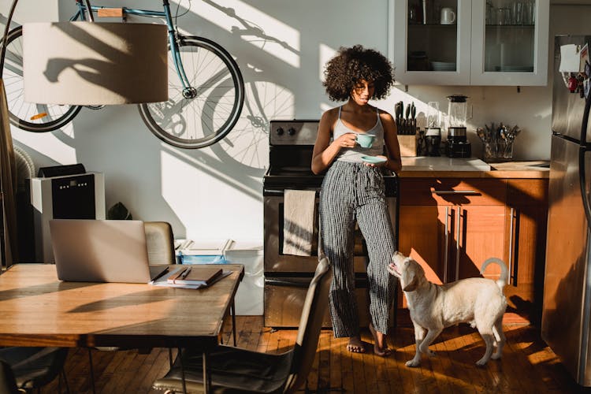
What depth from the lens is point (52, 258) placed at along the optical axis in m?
4.21

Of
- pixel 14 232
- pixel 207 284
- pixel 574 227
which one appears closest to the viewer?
pixel 207 284

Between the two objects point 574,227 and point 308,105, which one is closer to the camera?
point 574,227

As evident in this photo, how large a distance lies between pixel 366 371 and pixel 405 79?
5.63 feet

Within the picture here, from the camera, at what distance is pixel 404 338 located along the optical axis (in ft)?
13.5

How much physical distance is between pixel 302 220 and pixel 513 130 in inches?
61.0

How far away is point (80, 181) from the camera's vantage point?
4324 millimetres

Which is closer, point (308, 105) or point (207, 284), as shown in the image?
point (207, 284)

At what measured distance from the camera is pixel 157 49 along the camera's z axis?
7.41 ft

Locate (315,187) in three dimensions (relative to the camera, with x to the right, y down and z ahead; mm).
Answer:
(109, -53, 4043)

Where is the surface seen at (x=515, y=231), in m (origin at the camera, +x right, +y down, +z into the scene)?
(1.23, 0.19, 4.19)

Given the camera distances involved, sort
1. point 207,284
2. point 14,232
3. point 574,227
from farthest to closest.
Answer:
point 14,232, point 574,227, point 207,284

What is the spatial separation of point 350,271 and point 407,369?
553 millimetres

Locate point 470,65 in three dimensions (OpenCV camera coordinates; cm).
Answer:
(101, -77, 434)

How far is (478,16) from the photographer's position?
4.30 metres

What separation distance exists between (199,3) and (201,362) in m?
2.63

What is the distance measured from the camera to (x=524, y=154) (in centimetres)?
476

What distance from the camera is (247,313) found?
448 cm

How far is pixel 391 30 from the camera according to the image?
4398 millimetres

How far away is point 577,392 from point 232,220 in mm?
2311

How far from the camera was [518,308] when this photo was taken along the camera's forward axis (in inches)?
169

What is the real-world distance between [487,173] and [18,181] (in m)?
2.76
